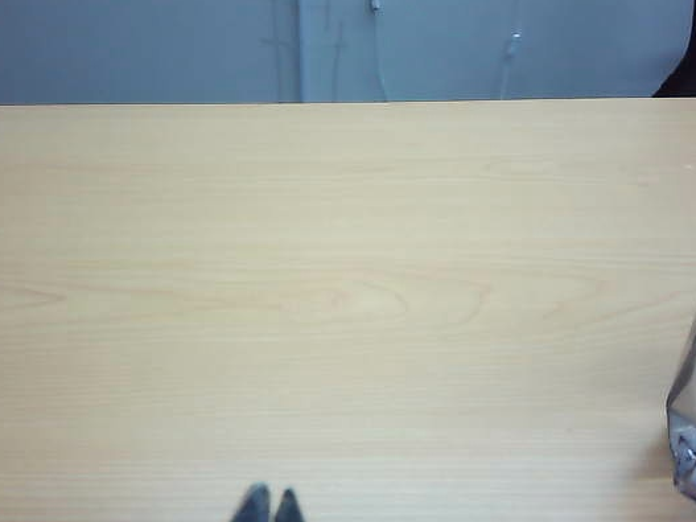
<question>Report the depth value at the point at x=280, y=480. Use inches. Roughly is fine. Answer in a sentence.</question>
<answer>Along the camera's viewing axis, the point at x=280, y=480 is 10in out.</answer>
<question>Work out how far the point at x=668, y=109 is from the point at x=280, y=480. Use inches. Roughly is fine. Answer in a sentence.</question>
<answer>Between the point at x=668, y=109 and the point at x=280, y=480, the distance is 24in.</answer>
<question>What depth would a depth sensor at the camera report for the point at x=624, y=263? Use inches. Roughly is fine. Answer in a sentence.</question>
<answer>Along the camera's viewing axis, the point at x=624, y=263 is 16in out.</answer>
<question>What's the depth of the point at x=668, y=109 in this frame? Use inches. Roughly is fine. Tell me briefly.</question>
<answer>The point at x=668, y=109 is at a depth of 26in.</answer>
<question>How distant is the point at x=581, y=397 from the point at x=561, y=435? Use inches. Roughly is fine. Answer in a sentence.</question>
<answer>Between the point at x=561, y=435 and the point at x=581, y=397, the distance is 1in.</answer>
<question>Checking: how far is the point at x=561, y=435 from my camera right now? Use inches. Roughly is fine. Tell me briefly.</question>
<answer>The scene depth at the point at x=561, y=435 is 11in.</answer>
